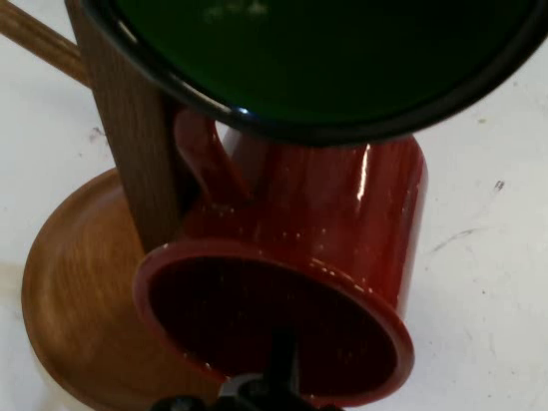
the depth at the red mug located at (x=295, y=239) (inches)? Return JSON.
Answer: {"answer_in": 7}
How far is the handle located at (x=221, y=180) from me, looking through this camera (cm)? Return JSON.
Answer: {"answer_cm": 19}
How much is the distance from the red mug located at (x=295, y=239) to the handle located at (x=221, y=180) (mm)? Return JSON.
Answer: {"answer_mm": 31}
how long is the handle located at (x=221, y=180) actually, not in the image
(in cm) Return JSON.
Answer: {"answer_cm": 3}
